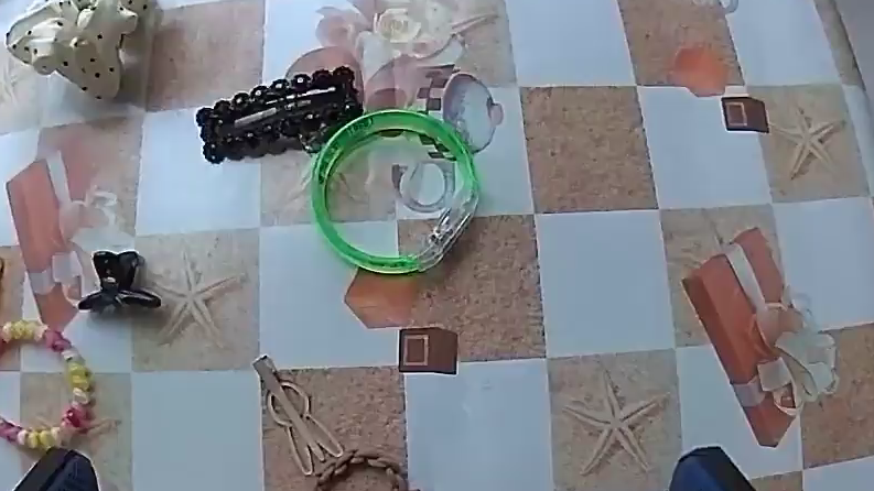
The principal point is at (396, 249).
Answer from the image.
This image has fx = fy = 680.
Operator: position of the black beaded bar clip wrt camera, x right, y down, z forward, units centimeters?
Robot: (-4.9, -7.1, 31.9)
